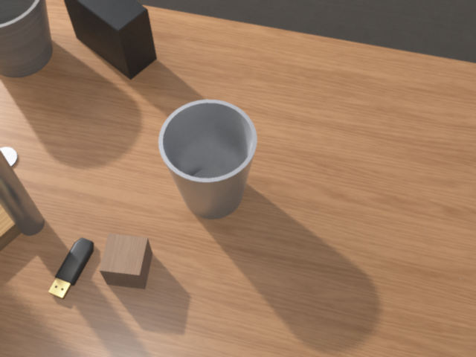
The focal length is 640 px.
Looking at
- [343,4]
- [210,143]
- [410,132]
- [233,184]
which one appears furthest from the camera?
[343,4]

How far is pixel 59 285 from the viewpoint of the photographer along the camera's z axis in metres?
0.471

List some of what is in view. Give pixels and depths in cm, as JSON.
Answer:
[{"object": "cube", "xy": [126, 261], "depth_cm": 45.5}, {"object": "cup", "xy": [209, 154], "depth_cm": 50.8}]

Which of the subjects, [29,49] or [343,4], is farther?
[343,4]

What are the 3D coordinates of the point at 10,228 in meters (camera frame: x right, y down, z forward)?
(-0.173, 0.038, 0.484)

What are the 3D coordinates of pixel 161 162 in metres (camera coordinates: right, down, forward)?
(-0.064, -0.013, 0.529)

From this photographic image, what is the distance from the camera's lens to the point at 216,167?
521 mm

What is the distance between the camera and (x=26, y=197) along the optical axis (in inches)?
18.18

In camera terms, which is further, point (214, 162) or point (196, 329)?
point (214, 162)

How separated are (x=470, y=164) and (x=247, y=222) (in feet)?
0.626

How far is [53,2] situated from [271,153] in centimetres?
27.1

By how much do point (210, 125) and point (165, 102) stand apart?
94mm

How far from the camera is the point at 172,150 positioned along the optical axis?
1.540 feet

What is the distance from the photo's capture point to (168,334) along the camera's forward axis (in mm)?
458

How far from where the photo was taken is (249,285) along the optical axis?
1.558ft

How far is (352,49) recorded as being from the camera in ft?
1.924

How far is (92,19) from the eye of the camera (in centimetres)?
53.8

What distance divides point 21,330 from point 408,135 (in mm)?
343
